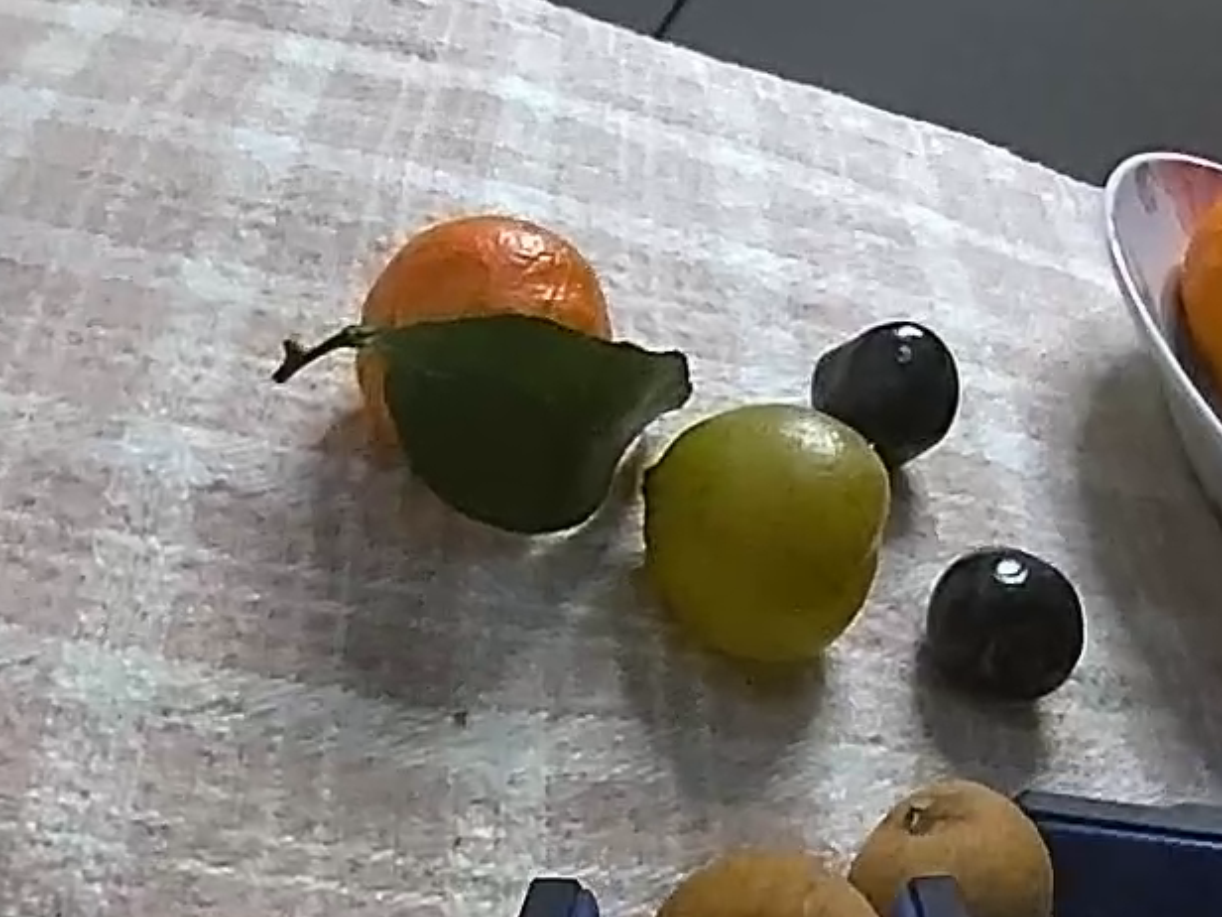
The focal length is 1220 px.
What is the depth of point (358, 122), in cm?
21.9
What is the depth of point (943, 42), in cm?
59.4
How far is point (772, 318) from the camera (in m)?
0.231
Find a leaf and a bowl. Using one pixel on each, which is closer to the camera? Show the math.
Leaf: at (520, 415), depth: about 15.5 cm
Bowl: at (1147, 209), depth: about 26.9 cm
Compare the depths: 15.5 < 26.9
Closer: leaf
